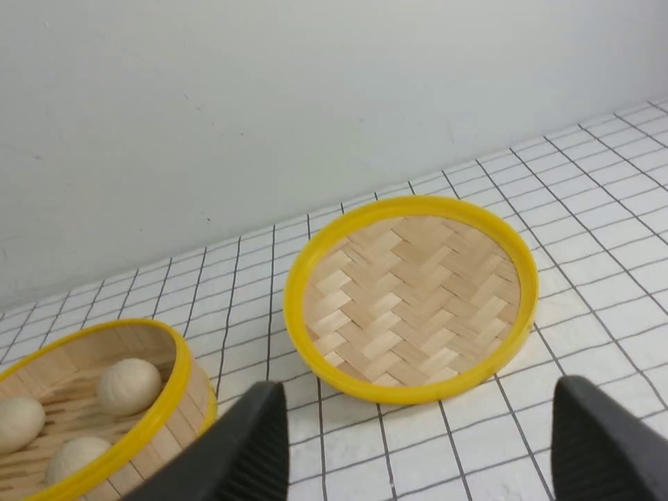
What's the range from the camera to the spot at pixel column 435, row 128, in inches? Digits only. 31.6
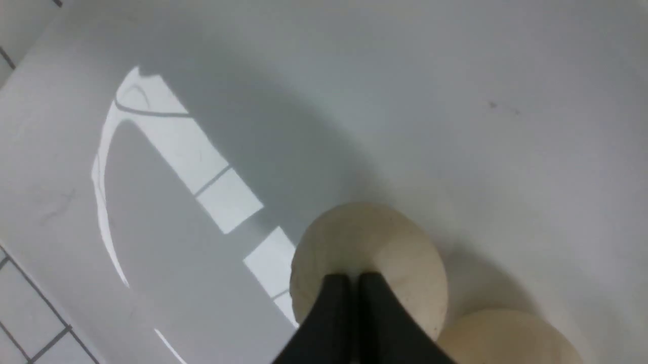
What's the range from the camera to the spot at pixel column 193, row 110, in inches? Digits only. 7.1
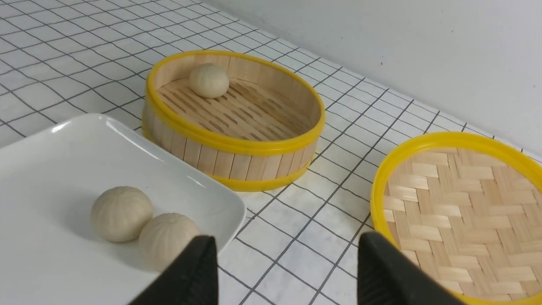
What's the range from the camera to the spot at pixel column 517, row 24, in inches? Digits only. 27.0
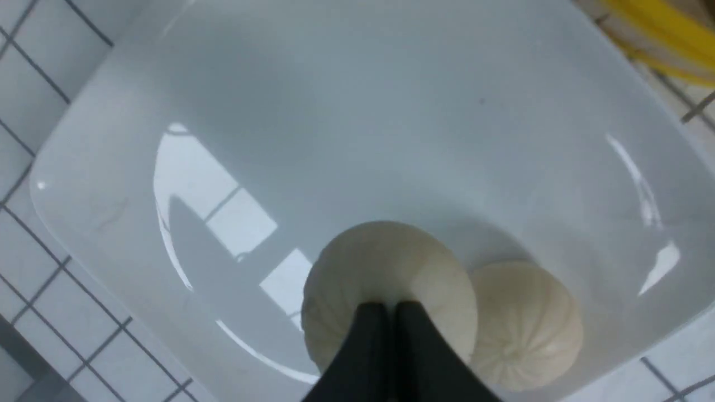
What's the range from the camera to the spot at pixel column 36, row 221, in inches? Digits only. 11.3
